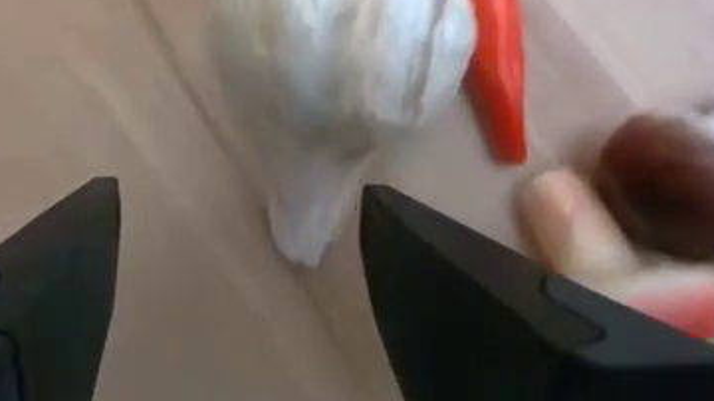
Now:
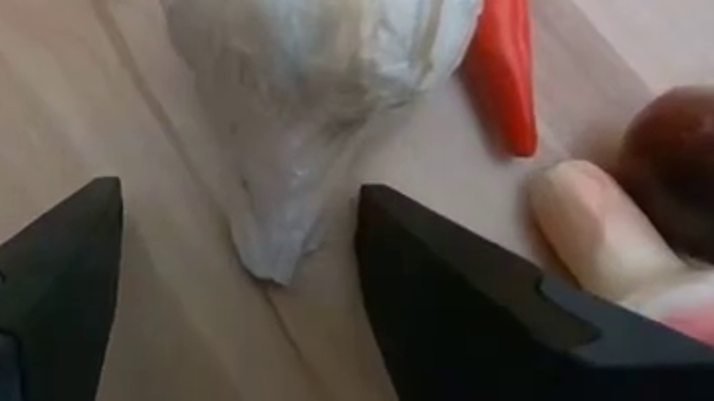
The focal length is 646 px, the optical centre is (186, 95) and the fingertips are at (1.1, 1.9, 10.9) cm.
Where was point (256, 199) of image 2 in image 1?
[286, 205]
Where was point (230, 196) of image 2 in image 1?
[268, 191]
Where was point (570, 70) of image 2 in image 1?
[560, 84]
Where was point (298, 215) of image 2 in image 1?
[321, 218]
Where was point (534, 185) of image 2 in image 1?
[523, 190]
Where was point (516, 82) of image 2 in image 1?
[510, 102]
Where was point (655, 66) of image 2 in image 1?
[637, 80]
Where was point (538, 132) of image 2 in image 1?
[528, 143]
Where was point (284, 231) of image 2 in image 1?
[310, 230]
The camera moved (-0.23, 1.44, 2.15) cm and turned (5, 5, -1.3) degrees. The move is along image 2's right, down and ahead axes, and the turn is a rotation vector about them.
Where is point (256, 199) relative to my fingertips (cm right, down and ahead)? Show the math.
Match in image 1: (286, 205)
Lens distortion: small
Without the rotation = (286, 205) rotated by (-5, -5, 1.3) degrees = (227, 264)
Disparity in y = 264 - 199 = 65 px
Pixels from centre = 264 - 95 = 169 px
Depth = (focal length × move down - pixels from centre × move ahead) / disparity = (646 × 1.44 - 169 × 2.15) / 65 = (930.24 - 363.35) / 65 = 566.89 / 65 = 8.7 cm
Right of the camera = (x - centre x) × depth / focal length = (256 - 186) × 8.7 / 646 = 0.9 cm
Down from the camera = (y - centre y) × depth / focal length = (199 - 95) × 8.7 / 646 = 1.4 cm
From the fingertips = (right, down, depth) - fingertips = (0.9, 1.4, 8.7) - (1.1, 1.9, 10.9) = (-0.2, -0.5, -2.2) cm
Is that point where the fingertips would close? maybe
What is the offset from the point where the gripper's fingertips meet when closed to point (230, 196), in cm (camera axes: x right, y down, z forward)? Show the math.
Match in image 1: (268, 191)
Lens distortion: small
Without the rotation = (268, 191) rotated by (-5, -5, 1.3) degrees = (209, 250)
Disparity in y = 250 - 196 = 54 px
Pixels from centre = 250 - 95 = 155 px
Depth = (focal length × move down - pixels from centre × move ahead) / disparity = (646 × 1.44 - 155 × 2.15) / 54 = (930.24 - 333.25) / 54 = 596.99 / 54 = 11.1 cm
Right of the camera = (x - centre x) × depth / focal length = (230 - 186) × 11.1 / 646 = 0.8 cm
Down from the camera = (y - centre y) × depth / focal length = (196 - 95) × 11.1 / 646 = 1.7 cm
From the fingertips = (right, down, depth) - fingertips = (0.8, 1.7, 11.1) - (1.1, 1.9, 10.9) = (-0.3, -0.2, 0.2) cm
Is that point where the fingertips would close? yes
